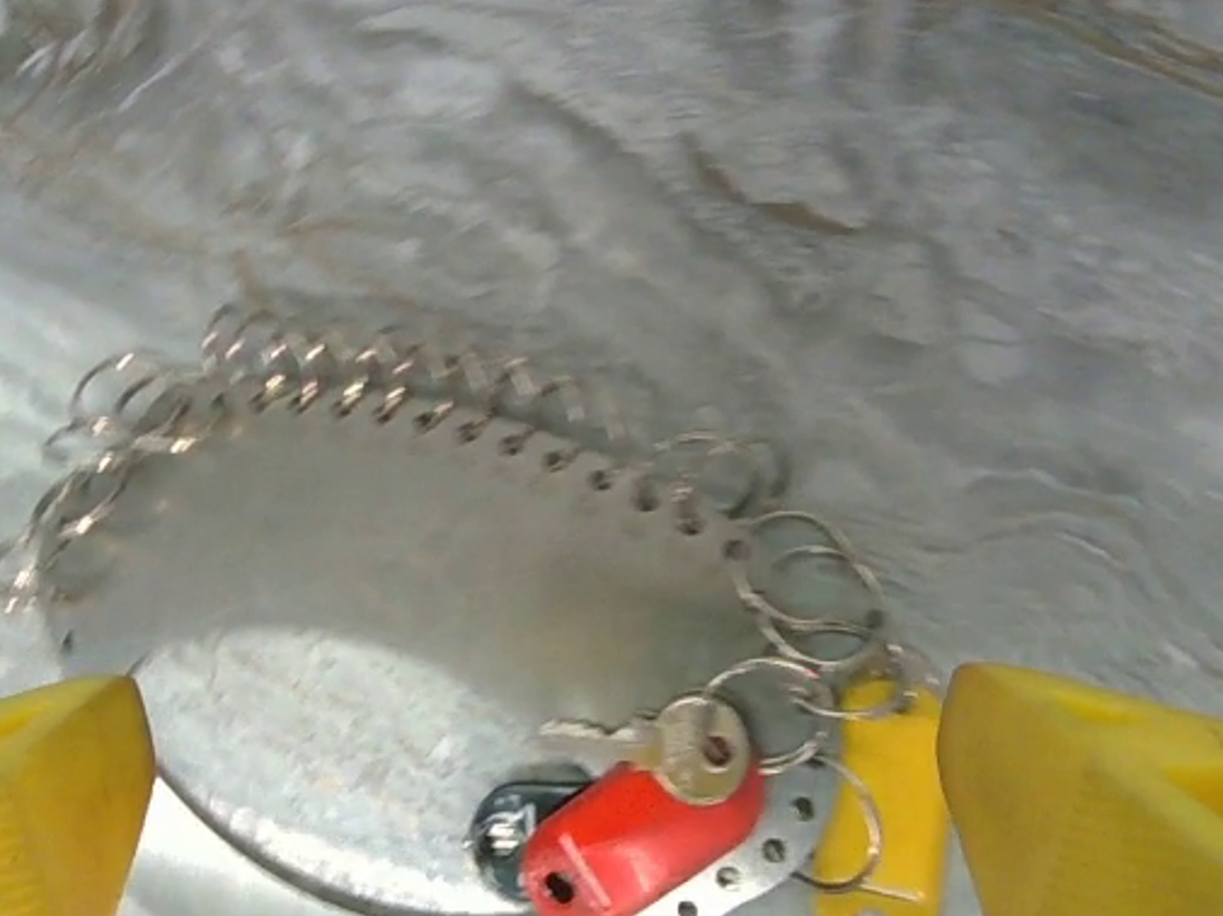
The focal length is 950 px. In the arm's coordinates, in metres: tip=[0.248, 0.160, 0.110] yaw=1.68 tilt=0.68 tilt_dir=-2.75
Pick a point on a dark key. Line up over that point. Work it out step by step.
Dark key: pixel (514, 822)
Spot straight below the gripper: (651, 637)
Error right in the image: about -0.028 m
Error up in the image: about -0.035 m
Image right, in the arm's axes = (cos(yaw), sin(yaw)) = (cos(1.68), sin(1.68)) = (-0.109, 0.994)
Image up, in the arm's axes = (-sin(yaw), cos(yaw)) = (-0.994, -0.109)
Move = error right * image right + error up * image up = -0.028 * (-0.109, 0.994) + (-0.035) * (-0.994, -0.109) = (0.038, -0.024) m
Target = tip + move = (0.248, 0.160) + (0.038, -0.024) = (0.286, 0.136) m
Distance to move = sqrt(0.038^2 + (-0.024)^2) = 0.045 m
Lined up to begin with (within 0.02 m)? 0.045 >= 0.02, so no
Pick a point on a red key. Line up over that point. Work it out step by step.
Red key: pixel (633, 846)
Spot straight below the gripper: (651, 637)
Error right in the image: about -0.004 m
Error up in the image: about -0.035 m
Image right, in the arm's axes = (cos(yaw), sin(yaw)) = (cos(1.68), sin(1.68)) = (-0.109, 0.994)
Image up, in the arm's axes = (-sin(yaw), cos(yaw)) = (-0.994, -0.109)
Move = error right * image right + error up * image up = -0.004 * (-0.109, 0.994) + (-0.035) * (-0.994, -0.109) = (0.035, 0.000) m
Target = tip + move = (0.248, 0.160) + (0.035, 0.000) = (0.283, 0.160) m
Distance to move = sqrt(0.035^2 + 0.000^2) = 0.035 m
Lined up to begin with (within 0.02 m)? 0.035 >= 0.02, so no
